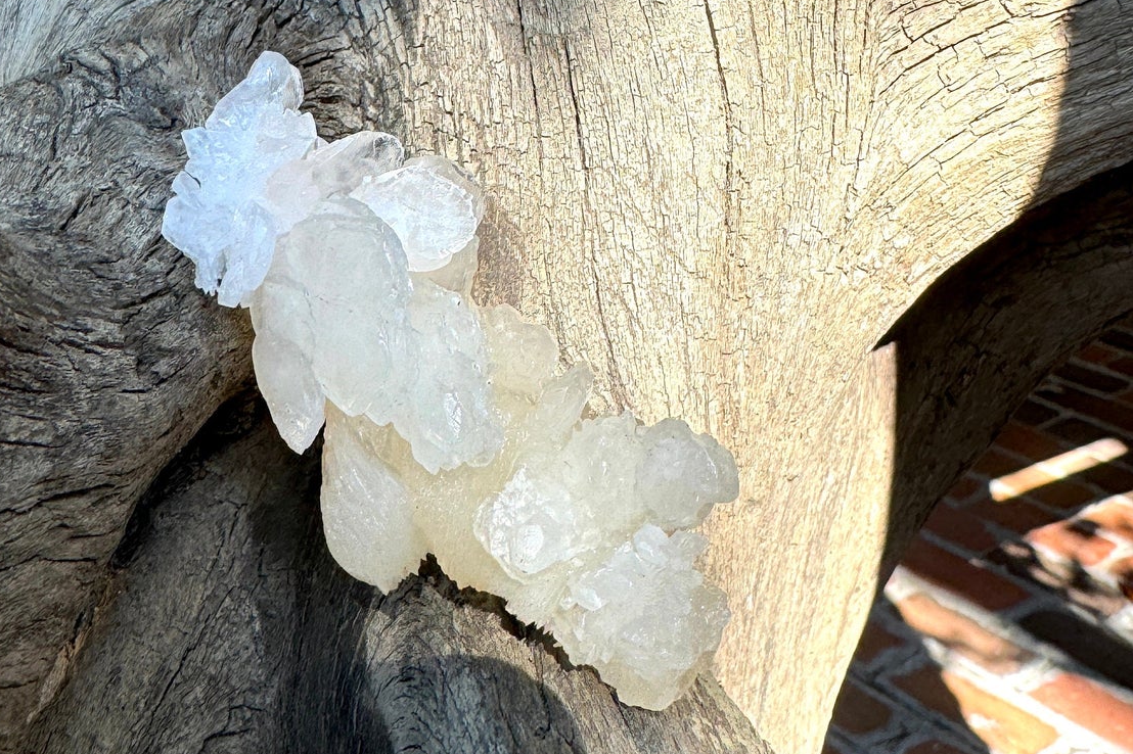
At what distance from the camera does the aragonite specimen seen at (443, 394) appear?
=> I'd estimate 0.430 m.
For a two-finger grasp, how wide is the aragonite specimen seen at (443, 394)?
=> 0.057 m
